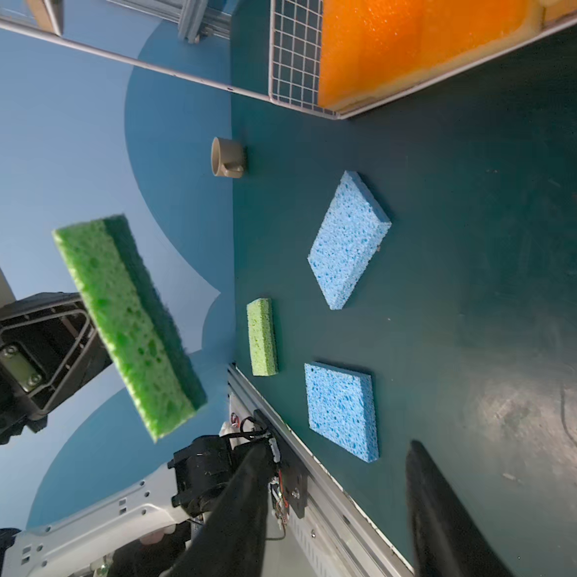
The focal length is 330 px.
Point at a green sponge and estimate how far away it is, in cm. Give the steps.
Position in the image: (134, 323)
Opposite edges: (87, 223), (181, 423)
Apparent size = √((181 − 87)² + (423 − 223)²) = 221 px
True size ≈ 6.3 cm
Distance from the camera = focal length × true size ÷ apparent size = 330 × 6.3 ÷ 221 = 9.4 cm
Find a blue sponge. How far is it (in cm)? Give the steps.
Position in the image: (354, 225)
Opposite edges: (323, 294), (370, 192)
Apparent size = √((370 − 323)² + (294 − 192)²) = 112 px
True size ≈ 12.0 cm
Distance from the camera = focal length × true size ÷ apparent size = 330 × 12.0 ÷ 112 = 35.4 cm
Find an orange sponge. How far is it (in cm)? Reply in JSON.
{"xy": [394, 44], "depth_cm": 24.1}
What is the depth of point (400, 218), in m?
0.29
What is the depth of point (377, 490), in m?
0.33
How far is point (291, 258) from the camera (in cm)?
47.8
